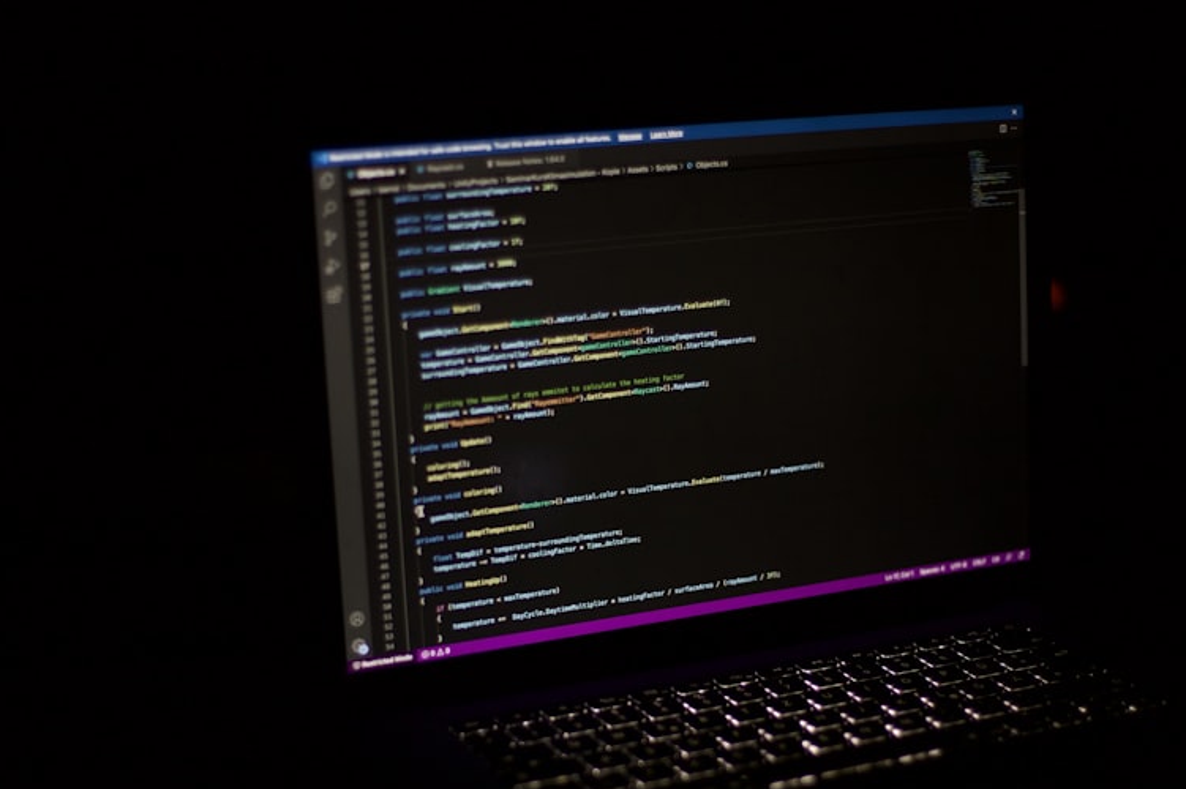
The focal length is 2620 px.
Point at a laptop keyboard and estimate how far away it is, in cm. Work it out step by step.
Pixel: (790, 726)
Edge pixels: (496, 769), (1155, 698)
Size in the image = sqrt((1155 - 496)^2 + (769 - 698)^2) = 663 px
Actual size: about 27.0 cm
Depth = focal length * actual size / size in the image = 2620 * 27.0 / 663 = 106.7 cm
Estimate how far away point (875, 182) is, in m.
1.136
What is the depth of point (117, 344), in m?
1.145
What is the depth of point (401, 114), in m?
1.049
